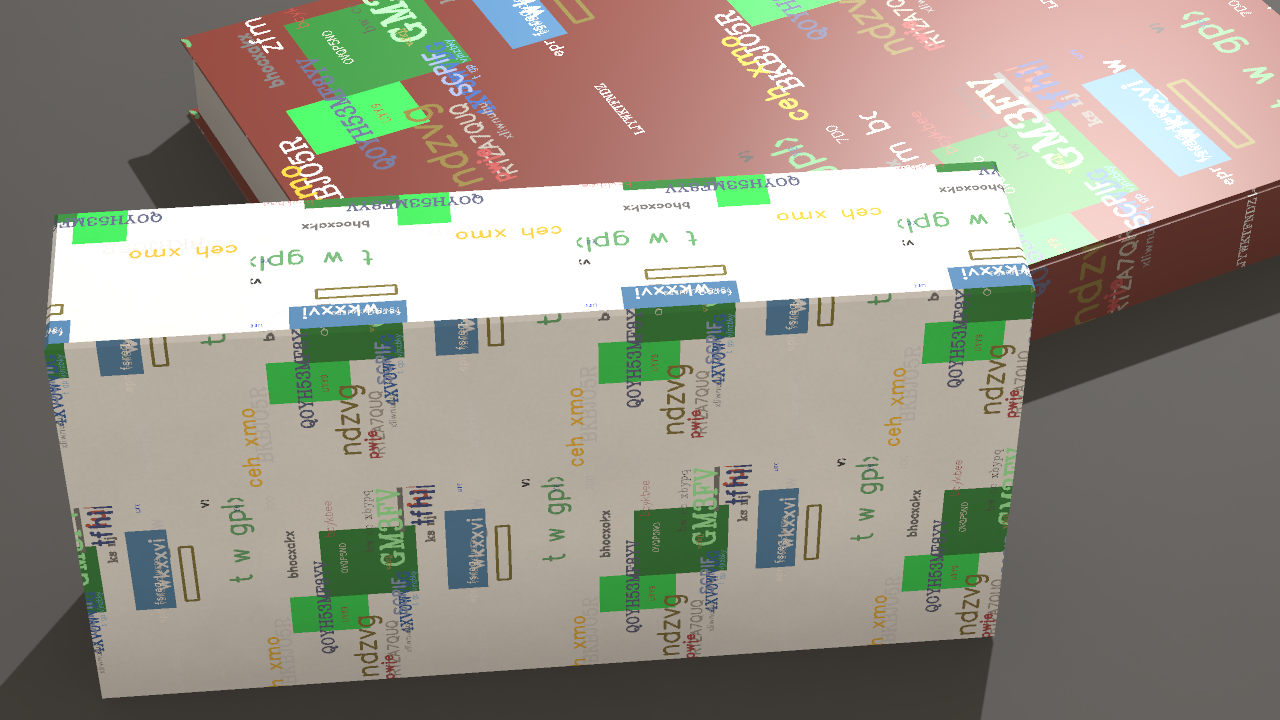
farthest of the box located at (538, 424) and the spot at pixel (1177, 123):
spot at pixel (1177, 123)
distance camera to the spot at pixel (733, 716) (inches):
22.7
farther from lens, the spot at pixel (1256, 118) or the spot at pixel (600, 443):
spot at pixel (1256, 118)
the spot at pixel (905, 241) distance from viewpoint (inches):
21.3
